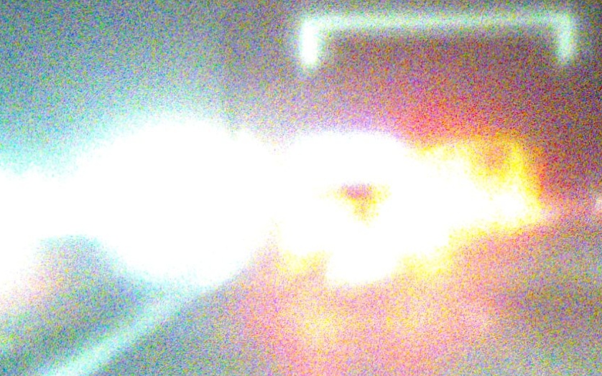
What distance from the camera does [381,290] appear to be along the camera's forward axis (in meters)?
30.7

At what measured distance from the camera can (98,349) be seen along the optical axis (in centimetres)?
2257

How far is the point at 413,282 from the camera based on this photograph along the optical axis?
3075 centimetres

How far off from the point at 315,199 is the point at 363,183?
65cm

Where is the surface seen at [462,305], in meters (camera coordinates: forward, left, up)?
(30.64, -2.01, -1.46)

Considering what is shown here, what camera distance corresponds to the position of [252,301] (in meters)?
30.8

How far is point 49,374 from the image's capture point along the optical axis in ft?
61.7

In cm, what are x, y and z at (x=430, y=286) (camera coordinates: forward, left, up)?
(3087, -163, -123)

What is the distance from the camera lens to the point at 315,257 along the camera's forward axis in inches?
1216

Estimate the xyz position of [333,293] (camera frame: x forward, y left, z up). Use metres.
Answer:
(30.81, -0.41, -1.32)

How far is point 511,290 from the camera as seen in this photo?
30846mm

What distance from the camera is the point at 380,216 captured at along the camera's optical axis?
30650 mm

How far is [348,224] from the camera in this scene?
3073 cm
